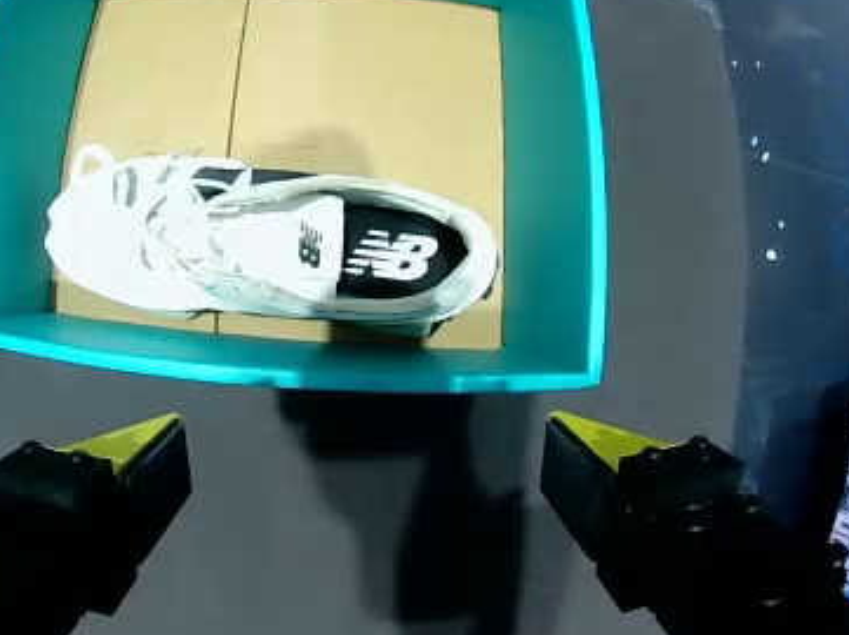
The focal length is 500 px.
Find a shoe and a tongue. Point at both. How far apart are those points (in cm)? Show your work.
Shoe: pixel (170, 234), depth ≈ 27.2 cm
Tongue: pixel (285, 245), depth ≈ 26.2 cm
Difference in the image plane ≈ 7.0 cm
Depth difference = 27.2 - 26.2 = 1.0 cm
Straight-line distance = sqrt(difference in the image plane^2 + depth difference^2) = sqrt(7.0^2 + 1.0^2) = 7.1 cm
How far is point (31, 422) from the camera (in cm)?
33.2
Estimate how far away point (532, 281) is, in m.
0.314
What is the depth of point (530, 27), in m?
0.320
